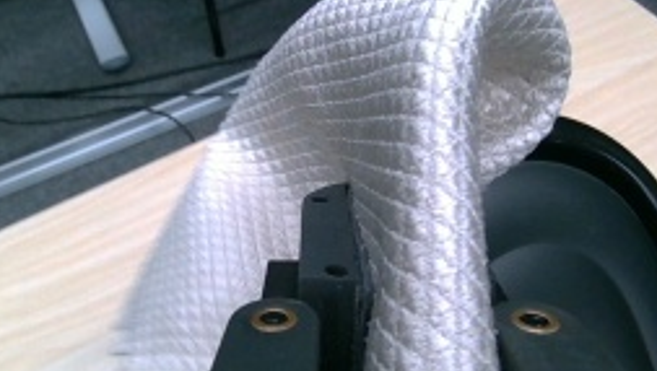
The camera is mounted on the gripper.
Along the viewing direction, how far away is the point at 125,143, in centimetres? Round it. roughly 125 cm
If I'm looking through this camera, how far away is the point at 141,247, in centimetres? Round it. roughly 41 cm
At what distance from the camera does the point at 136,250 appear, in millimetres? roughly 407 mm
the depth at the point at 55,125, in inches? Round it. roughly 50 in
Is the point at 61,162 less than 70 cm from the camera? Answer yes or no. no
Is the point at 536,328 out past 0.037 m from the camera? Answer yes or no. yes
